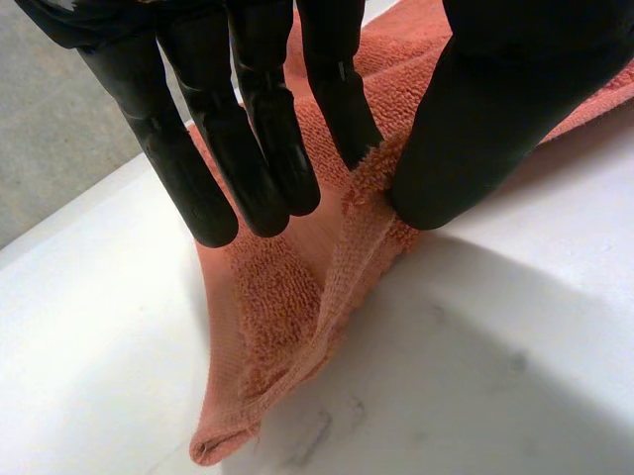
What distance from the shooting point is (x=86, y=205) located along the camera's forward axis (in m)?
0.471

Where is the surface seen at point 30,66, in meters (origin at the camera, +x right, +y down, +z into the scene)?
(-0.365, -0.221, 0.489)

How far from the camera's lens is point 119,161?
0.569m

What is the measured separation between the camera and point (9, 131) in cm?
50.1

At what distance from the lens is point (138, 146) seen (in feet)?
1.886

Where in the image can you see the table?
[475,376]

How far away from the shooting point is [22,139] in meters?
0.510

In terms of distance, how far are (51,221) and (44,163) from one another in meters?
0.084

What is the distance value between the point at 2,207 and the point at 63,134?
130 mm

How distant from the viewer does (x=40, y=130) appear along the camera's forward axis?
0.515m

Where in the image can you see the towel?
(287, 326)

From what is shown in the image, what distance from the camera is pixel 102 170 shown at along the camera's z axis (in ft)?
1.847

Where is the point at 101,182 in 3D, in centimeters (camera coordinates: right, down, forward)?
(-30.8, -8.3, 55.1)

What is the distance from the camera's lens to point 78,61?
0.509 metres
